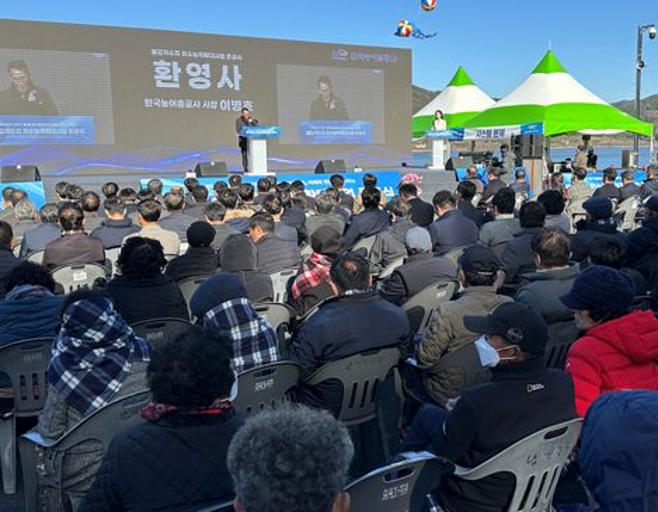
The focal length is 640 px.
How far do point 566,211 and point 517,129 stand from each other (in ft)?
25.6

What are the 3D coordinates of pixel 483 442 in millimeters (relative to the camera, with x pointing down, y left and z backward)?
(616, -510, -2101)

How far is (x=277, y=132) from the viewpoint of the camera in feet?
47.6

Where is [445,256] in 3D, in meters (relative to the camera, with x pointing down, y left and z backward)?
(0.00, -0.93, -5.05)

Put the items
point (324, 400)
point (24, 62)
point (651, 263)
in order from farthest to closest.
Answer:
point (24, 62) → point (651, 263) → point (324, 400)

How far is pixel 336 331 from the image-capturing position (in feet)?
10.1

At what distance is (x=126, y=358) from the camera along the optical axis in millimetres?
2599

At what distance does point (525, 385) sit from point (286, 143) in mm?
16635

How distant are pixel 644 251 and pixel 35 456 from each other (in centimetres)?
428

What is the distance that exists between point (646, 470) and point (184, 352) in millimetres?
1174

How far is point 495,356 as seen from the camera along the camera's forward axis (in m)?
2.15

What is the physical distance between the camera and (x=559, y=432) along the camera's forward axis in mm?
2045

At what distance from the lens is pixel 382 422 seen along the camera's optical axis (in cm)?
342

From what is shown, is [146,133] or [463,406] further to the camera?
[146,133]

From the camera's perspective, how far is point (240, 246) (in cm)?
501

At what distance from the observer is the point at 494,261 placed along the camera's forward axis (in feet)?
10.8

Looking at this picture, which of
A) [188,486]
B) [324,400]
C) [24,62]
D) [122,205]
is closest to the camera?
[188,486]

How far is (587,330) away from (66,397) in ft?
6.66

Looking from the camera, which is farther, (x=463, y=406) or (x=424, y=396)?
(x=424, y=396)

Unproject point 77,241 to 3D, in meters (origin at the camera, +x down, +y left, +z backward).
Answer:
(-0.11, 1.93, -5.19)

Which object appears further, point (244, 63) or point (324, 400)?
point (244, 63)

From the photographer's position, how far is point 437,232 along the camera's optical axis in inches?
230

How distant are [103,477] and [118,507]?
3.6 inches
